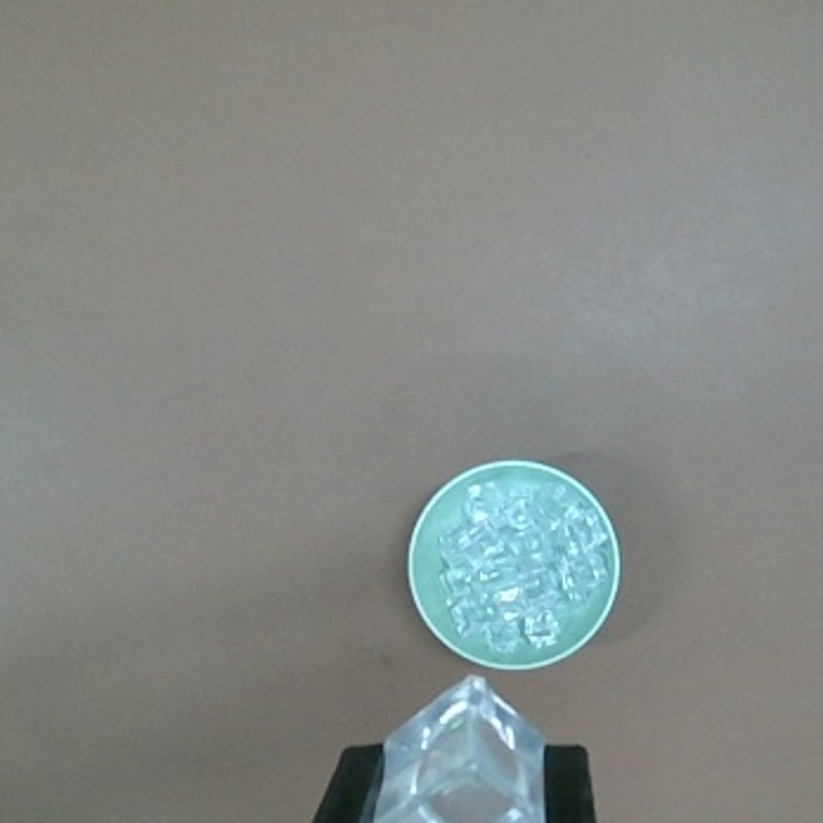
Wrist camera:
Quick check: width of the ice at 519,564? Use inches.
Approx. 4 in
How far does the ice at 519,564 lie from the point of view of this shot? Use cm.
Approx. 60 cm
